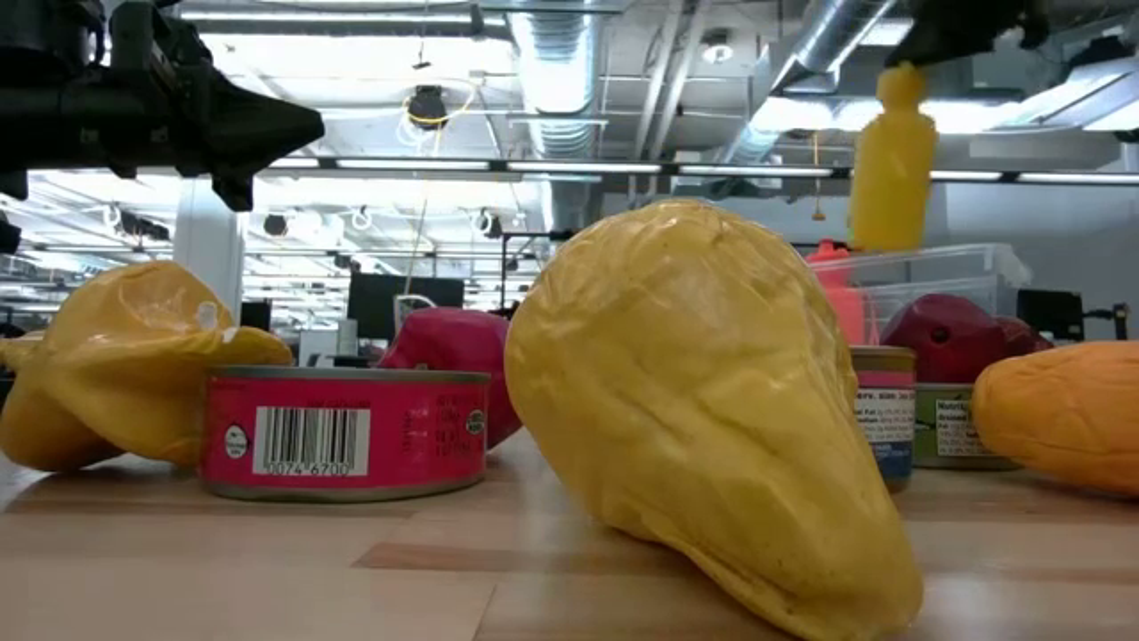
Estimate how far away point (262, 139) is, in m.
0.417
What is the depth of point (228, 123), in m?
0.407
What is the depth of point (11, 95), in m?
0.376
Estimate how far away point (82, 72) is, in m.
0.423
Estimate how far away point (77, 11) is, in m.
0.408
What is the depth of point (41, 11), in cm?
38.7
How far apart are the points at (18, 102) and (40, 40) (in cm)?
4.6
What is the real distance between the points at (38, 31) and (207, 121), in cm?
12.7
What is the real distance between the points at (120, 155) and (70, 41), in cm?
8.6
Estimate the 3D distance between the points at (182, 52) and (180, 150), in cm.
7.7
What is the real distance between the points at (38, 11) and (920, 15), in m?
0.644
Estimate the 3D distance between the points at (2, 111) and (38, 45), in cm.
5.0
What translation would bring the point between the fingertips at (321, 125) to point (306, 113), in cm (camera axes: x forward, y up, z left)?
-1.1, 0.5, 0.6
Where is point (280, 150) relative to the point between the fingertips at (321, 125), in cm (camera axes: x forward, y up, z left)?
-0.4, -2.0, 2.9
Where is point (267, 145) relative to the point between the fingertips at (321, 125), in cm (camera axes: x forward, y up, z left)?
-0.3, -1.6, 3.9
